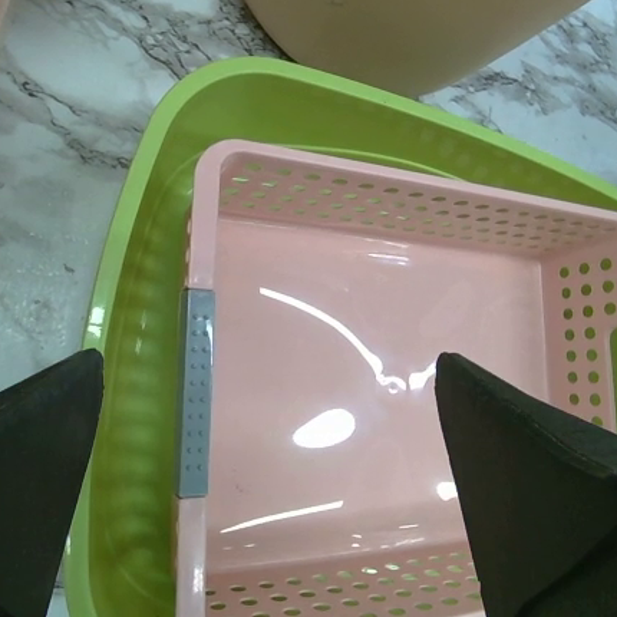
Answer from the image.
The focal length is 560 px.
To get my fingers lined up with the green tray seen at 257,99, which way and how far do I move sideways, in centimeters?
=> Left: 1.0 centimeters
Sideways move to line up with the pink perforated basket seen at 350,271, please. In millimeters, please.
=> Right: 43 millimeters
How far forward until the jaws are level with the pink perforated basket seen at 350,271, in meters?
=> About 0.155 meters
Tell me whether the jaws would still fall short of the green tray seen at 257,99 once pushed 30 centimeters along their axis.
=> No
